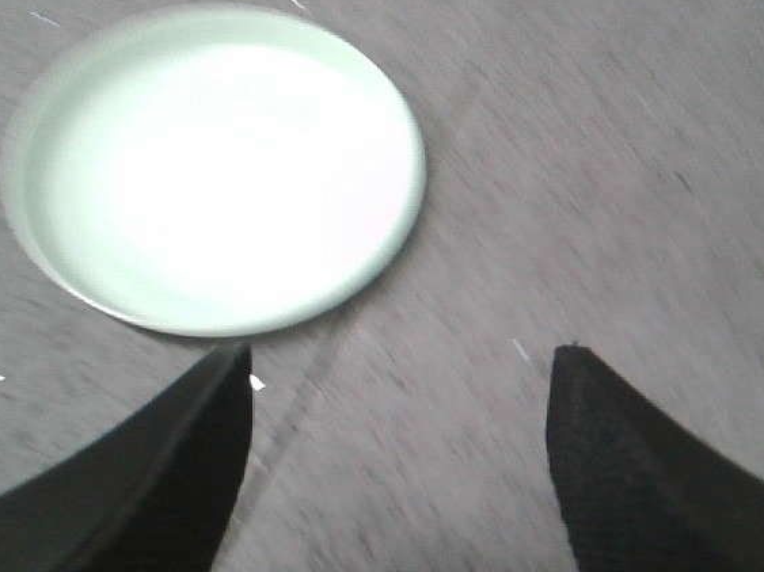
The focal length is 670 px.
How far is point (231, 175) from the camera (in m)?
0.323
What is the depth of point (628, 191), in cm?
34.0
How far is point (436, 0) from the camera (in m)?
0.407
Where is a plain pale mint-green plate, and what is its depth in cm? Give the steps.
Location: (212, 168)
Edge pixels: (2, 171), (424, 171)
Apparent size = 424 - 2 = 422 px
Real size ≈ 19.8 cm
Depth = focal length * real size / apparent size = 670 * 19.8 / 422 = 31.4 cm
